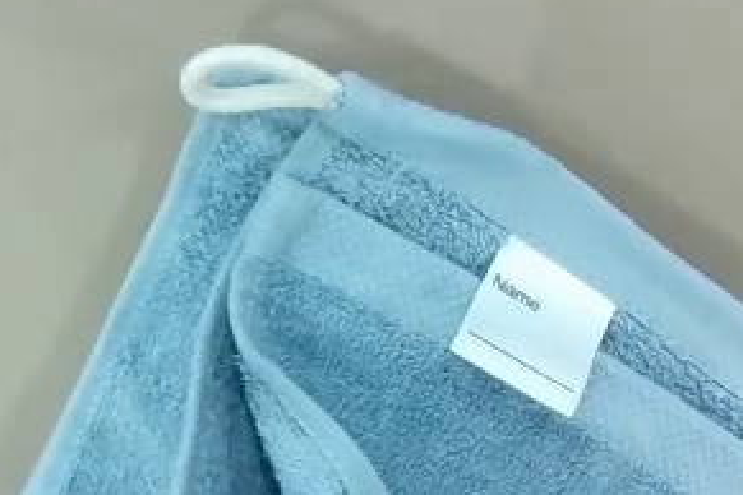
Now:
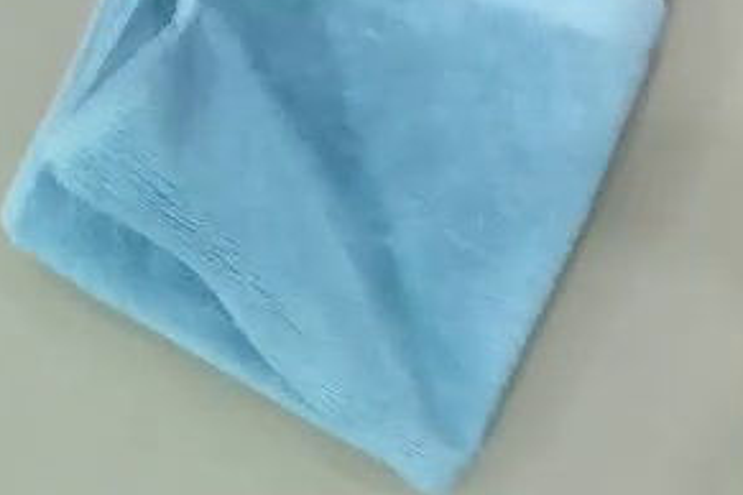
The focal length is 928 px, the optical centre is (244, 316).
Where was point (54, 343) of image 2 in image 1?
out of view
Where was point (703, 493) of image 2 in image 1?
out of view
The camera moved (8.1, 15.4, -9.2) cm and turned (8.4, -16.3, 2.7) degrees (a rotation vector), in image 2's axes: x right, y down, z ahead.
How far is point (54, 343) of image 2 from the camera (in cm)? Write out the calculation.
In image 1: out of view, so can't triangulate
Depth ≈ 34.2 cm
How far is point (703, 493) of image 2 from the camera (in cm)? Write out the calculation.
In image 1: out of view, so can't triangulate
Depth ≈ 26.0 cm
